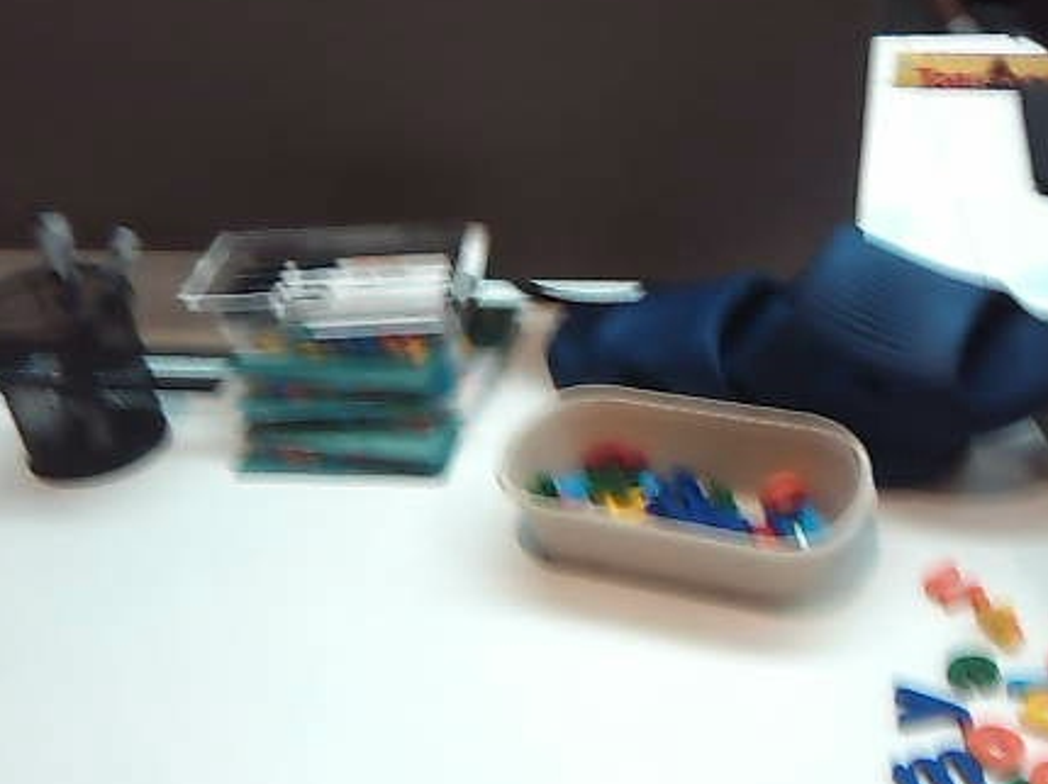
(1) What's the range from the camera to the pen cup at column 59, row 342?
Solution: About 61.6 cm.
(2) How long is the pen cup at column 59, row 342 please?
Solution: About 12.8 cm.
